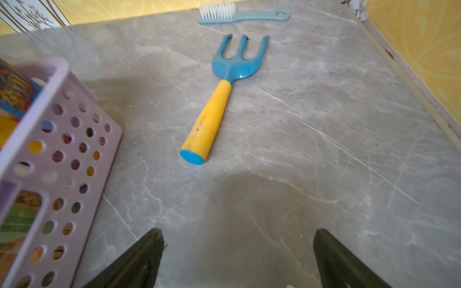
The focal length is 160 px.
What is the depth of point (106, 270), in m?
0.07
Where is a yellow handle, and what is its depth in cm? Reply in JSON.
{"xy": [199, 141], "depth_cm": 15.9}
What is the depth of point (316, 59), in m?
0.23
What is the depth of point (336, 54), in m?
0.24
